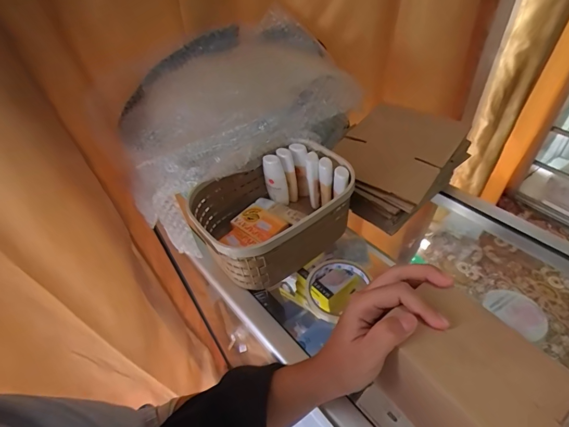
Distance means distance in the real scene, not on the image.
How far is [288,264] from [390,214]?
160 millimetres

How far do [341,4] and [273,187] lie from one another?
1.316 ft

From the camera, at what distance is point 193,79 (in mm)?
605

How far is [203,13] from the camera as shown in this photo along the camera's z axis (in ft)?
2.000

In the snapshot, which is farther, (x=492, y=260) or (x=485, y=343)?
(x=492, y=260)

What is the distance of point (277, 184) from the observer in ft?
1.755

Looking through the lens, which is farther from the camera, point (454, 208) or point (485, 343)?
point (454, 208)

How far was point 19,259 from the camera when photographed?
20.68 inches

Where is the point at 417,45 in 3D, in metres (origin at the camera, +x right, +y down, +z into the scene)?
(0.297, -0.376, 0.779)

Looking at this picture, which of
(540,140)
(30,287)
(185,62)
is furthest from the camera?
(540,140)

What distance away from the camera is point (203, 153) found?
0.505 meters

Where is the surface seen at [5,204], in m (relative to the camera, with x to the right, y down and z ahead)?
(-0.386, -0.012, 0.482)

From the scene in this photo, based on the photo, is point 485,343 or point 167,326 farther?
point 167,326

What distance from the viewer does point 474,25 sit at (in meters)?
0.769

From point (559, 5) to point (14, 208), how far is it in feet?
4.257

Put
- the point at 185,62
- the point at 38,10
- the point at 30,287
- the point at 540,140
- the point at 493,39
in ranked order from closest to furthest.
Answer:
the point at 38,10 → the point at 30,287 → the point at 185,62 → the point at 493,39 → the point at 540,140

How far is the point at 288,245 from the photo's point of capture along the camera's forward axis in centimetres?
42.9

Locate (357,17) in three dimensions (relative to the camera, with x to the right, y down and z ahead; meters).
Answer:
(0.145, -0.390, 0.692)

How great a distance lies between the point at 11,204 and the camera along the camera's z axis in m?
0.485

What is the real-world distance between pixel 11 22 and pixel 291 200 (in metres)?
0.444

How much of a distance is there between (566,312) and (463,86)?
115.8cm

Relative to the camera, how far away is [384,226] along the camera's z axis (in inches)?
19.63

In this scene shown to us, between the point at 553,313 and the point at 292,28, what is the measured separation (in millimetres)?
1518
